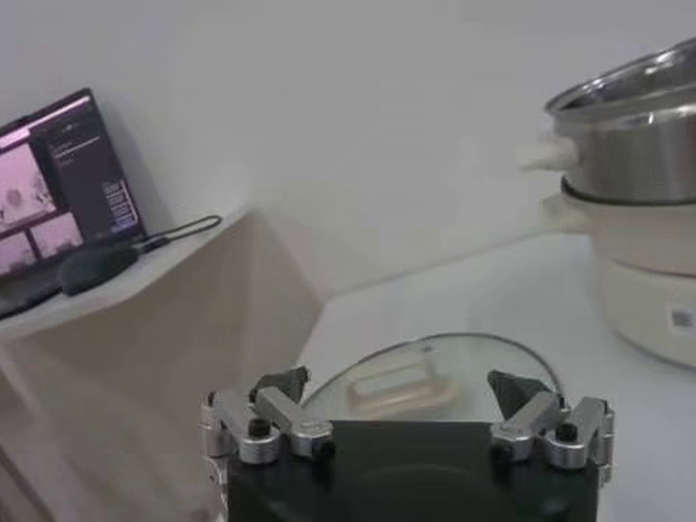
Quick one: depth of the spot at (427, 223) (millimeters)?
Answer:
747
Determine whether the spot at (407, 292) is positioned farther from the camera than the spot at (34, 346).
Answer:
no
how far away is the spot at (665, 24) from the camera in this shot
Give it in millimeters.
Answer:
579
Check whether the distance from the camera to the spot at (377, 190) is below 1200 mm.
Answer:
yes
is the spot at (476, 287) further away than 1000 mm from cam
Answer:
no
Distance of the spot at (579, 359) from the lens (millimeters)?
Answer:
426
